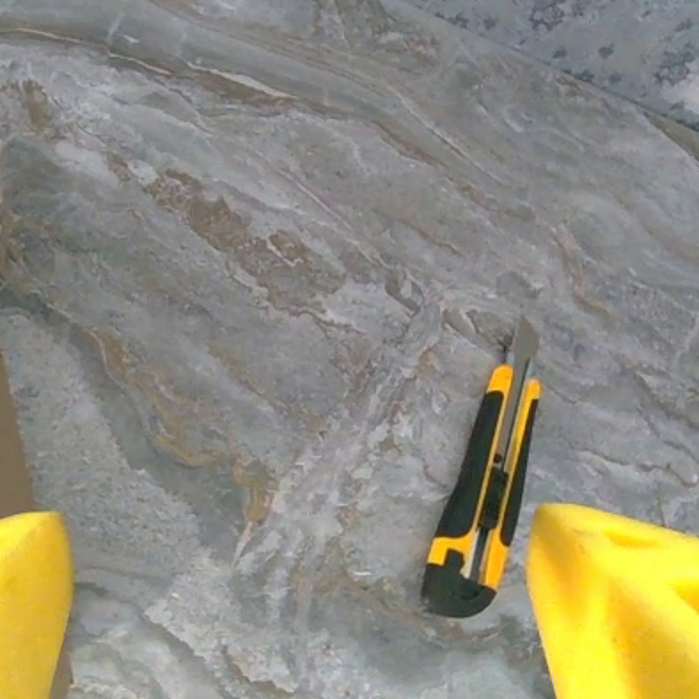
**the yellow-and-black utility knife, width
(in centimetres) Leave out the unit.**
3.6

